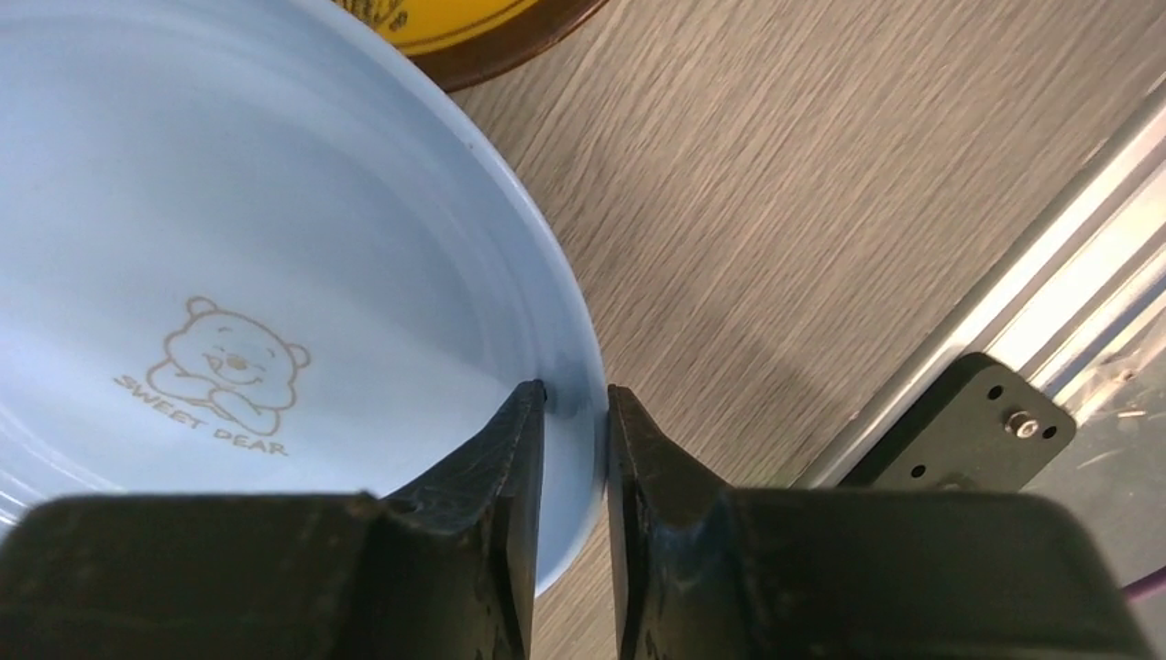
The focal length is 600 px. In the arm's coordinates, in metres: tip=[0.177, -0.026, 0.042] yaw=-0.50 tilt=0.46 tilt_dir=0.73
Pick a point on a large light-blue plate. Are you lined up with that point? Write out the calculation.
Large light-blue plate: at (275, 208)
Where the gripper would land: (574, 399)
Gap right in the picture ≈ -0.065 m
Gap up in the picture ≈ 0.048 m
Picture right, in the arm's axes = (cos(yaw), sin(yaw)) = (cos(-0.50), sin(-0.50)) = (0.878, -0.479)
Picture up, in the arm's axes = (-sin(yaw), cos(yaw)) = (0.479, 0.878)
Move = gap right * picture right + gap up * picture up = -0.065 * (0.878, -0.479) + 0.048 * (0.479, 0.878) = (-0.034, 0.073) m
Goal = tip + move = (0.177, -0.026) + (-0.034, 0.073) = (0.143, 0.047) m
Distance to move = sqrt((-0.034)^2 + 0.073^2) = 0.081 m
Lined up (within 0.02 m)? 0.081 >= 0.02, so no
